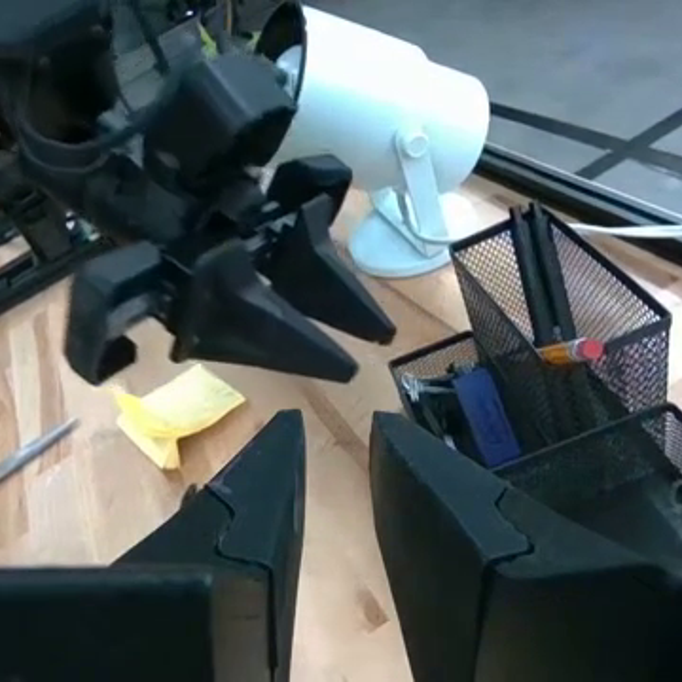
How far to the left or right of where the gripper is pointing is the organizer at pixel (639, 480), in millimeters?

155 mm to the right

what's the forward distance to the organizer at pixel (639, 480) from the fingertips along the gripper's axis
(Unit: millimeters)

152 mm

